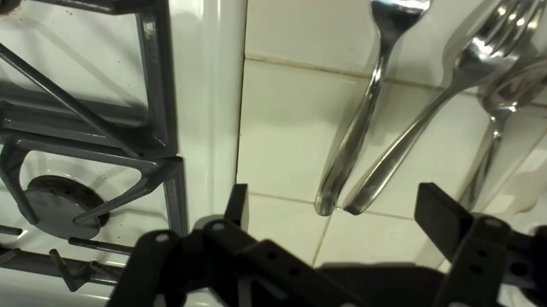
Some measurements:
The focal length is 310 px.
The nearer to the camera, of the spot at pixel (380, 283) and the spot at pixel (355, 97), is the spot at pixel (380, 283).
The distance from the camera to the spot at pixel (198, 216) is 0.299 m.
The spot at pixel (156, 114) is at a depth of 0.221 m.
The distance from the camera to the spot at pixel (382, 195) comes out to 0.246 m.
